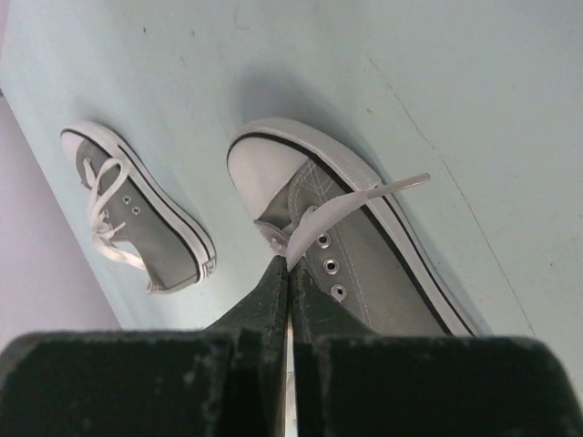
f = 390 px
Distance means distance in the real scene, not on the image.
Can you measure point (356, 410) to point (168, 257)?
~36.8cm.
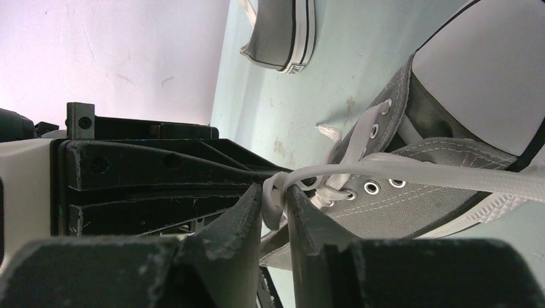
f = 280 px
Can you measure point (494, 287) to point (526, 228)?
~14.3cm.
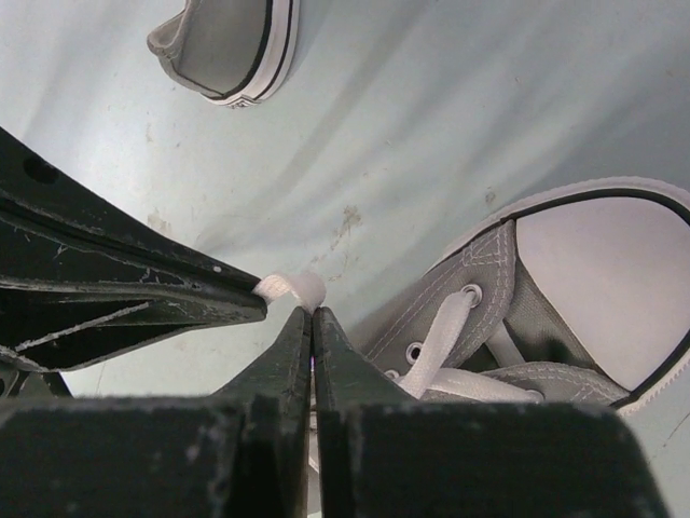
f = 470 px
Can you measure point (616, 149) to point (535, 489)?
~20.3cm.
